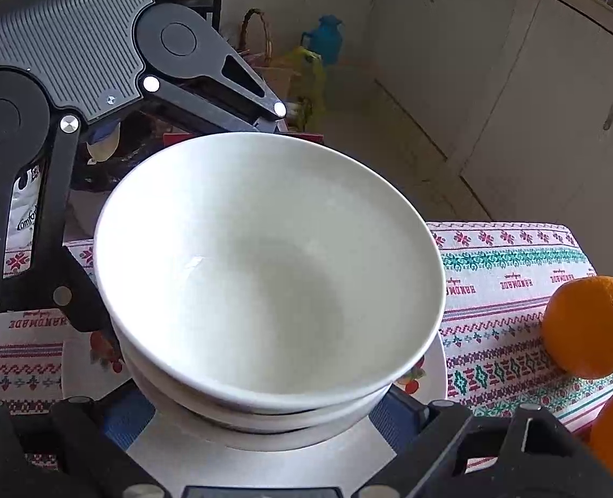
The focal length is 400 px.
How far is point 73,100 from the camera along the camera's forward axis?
126mm

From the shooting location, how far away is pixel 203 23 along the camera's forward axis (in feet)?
0.55

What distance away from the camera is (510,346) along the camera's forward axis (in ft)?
0.87

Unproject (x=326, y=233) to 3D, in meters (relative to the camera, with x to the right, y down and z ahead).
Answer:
(0.007, -0.006, 0.152)

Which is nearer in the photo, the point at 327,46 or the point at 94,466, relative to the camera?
the point at 94,466

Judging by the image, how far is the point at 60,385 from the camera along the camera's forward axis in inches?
7.14

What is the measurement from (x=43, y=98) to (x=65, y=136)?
18 millimetres

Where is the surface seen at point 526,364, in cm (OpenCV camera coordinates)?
(16.7, 8.1, 25.7)

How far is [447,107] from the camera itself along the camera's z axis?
126.3cm

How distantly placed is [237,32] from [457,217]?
3.735ft

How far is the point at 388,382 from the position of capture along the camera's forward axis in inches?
3.50

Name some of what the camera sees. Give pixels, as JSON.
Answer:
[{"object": "plate", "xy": [276, 455]}]

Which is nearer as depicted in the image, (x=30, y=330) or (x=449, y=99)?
(x=30, y=330)

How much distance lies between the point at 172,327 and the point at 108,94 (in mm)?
95

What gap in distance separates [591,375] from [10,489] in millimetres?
331

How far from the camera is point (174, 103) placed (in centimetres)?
15.5

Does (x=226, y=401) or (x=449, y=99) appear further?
(x=449, y=99)

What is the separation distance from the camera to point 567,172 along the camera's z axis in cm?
85.8
